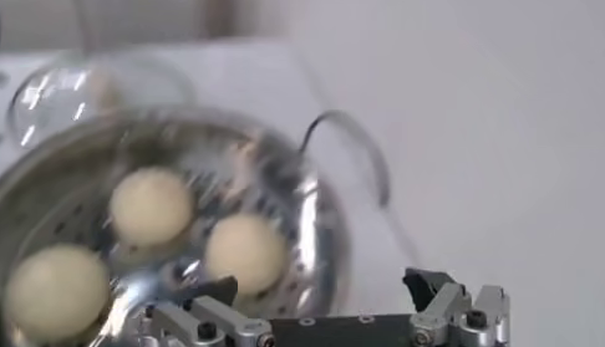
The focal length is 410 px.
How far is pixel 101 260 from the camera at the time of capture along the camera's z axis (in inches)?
14.93

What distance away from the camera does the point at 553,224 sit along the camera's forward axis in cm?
39.5

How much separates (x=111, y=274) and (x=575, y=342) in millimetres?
451

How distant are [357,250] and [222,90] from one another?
39.1 centimetres

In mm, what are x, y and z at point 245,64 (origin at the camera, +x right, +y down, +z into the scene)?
(-115, -221, 839)

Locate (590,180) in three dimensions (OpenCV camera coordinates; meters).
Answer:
(0.251, 0.007, 0.355)

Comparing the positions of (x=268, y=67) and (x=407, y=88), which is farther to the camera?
(x=268, y=67)

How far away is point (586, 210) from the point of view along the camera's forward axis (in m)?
0.362

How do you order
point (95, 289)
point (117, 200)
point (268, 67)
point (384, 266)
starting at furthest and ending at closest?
1. point (268, 67)
2. point (384, 266)
3. point (117, 200)
4. point (95, 289)

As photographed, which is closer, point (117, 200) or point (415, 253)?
point (117, 200)

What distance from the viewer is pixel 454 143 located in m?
0.506

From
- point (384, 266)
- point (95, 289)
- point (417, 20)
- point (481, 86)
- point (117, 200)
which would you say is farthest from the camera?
point (384, 266)

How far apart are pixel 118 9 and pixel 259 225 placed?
0.886 meters

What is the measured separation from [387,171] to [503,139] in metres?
0.235

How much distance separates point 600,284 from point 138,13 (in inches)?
42.99

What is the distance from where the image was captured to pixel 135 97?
0.709 m

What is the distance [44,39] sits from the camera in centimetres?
111.3

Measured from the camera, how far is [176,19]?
109.5 cm

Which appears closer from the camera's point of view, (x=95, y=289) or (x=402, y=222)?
(x=95, y=289)

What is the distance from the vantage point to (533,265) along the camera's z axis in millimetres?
425

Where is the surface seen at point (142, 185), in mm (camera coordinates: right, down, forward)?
(-156, 12, 397)

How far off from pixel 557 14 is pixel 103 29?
1.030m

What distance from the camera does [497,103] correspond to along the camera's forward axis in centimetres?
43.6
